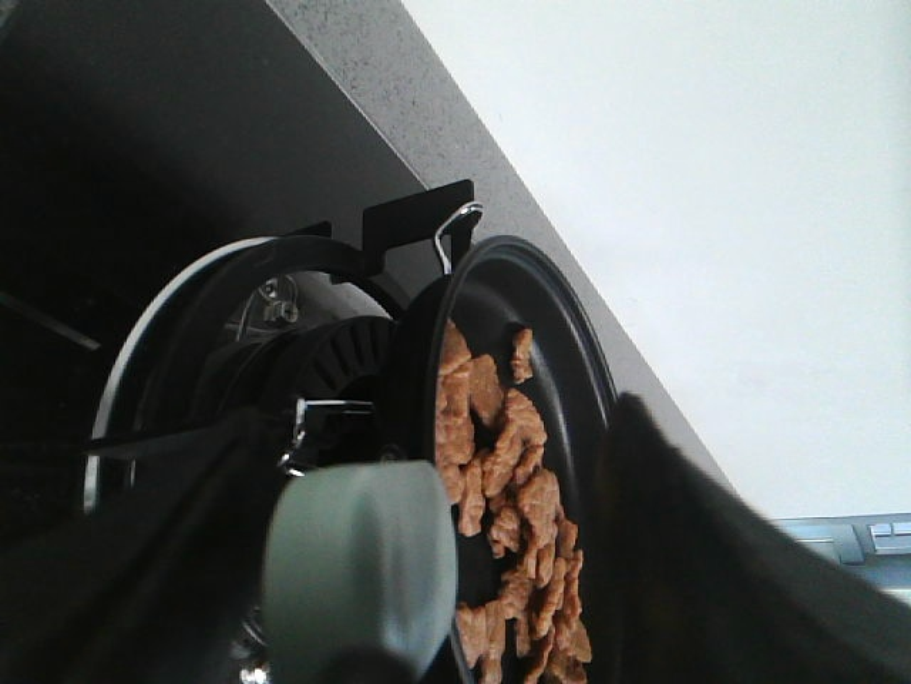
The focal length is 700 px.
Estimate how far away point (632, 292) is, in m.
0.61
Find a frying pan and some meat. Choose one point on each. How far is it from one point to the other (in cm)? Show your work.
Frying pan: pixel (504, 288), depth ≈ 26.0 cm
Meat: pixel (520, 362), depth ≈ 26.8 cm
Gap in the image plane ≈ 2.9 cm
Depth gap = 26.8 - 26.0 = 0.8 cm
Straight-line distance = √(gap in the image plane² + depth gap²) = √(2.9² + 0.8²) = 3.0 cm
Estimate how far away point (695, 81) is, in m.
0.41
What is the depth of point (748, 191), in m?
0.48
